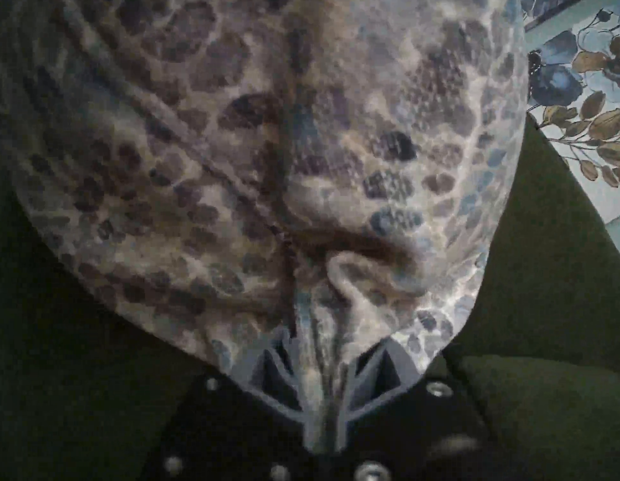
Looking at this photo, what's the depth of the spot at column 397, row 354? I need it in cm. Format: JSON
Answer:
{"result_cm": 8.7}
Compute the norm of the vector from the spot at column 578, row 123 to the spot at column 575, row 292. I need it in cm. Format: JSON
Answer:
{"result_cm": 65.8}
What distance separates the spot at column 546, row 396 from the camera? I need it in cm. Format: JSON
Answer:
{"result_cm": 28.0}
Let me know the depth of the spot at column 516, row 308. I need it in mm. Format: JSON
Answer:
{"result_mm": 511}
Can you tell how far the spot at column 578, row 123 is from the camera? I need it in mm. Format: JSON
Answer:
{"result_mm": 812}
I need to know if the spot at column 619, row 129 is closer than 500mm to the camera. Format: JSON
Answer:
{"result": false}
